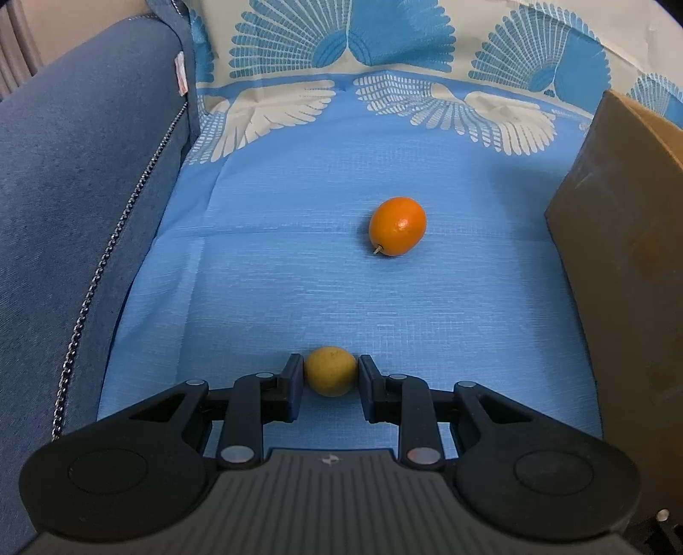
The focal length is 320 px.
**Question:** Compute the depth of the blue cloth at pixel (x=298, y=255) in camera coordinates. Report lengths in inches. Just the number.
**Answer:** 9

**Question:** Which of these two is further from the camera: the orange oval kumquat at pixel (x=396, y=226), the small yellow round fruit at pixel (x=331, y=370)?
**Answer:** orange oval kumquat

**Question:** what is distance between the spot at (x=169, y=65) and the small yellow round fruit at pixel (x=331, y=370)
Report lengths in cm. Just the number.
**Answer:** 34

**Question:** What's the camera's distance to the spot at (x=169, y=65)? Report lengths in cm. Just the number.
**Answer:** 24

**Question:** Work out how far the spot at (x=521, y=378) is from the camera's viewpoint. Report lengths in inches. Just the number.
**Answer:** 7

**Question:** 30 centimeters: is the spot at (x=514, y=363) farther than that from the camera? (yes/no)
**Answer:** No.

